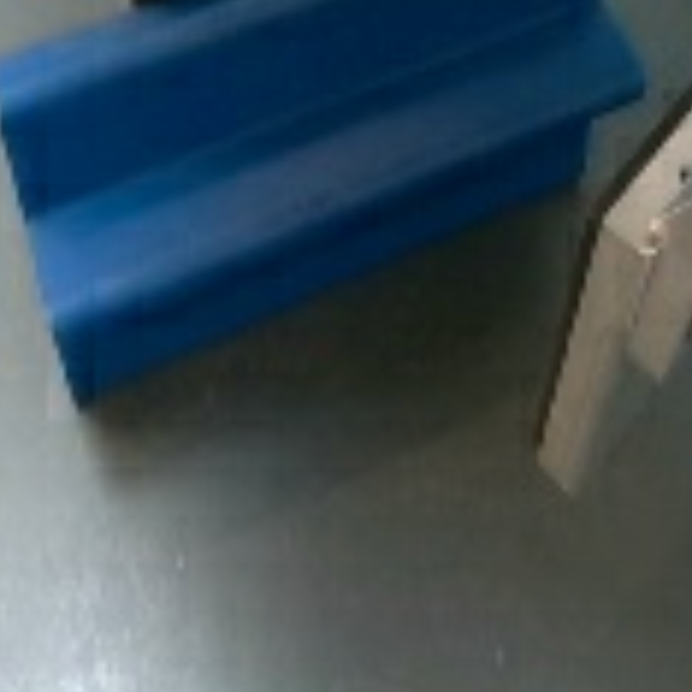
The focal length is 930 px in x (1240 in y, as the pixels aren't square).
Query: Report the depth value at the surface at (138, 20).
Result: Roughly 14.1 cm
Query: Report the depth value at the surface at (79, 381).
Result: Roughly 14.8 cm
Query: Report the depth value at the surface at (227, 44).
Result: Roughly 14.1 cm
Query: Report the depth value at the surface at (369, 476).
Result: Roughly 15.1 cm
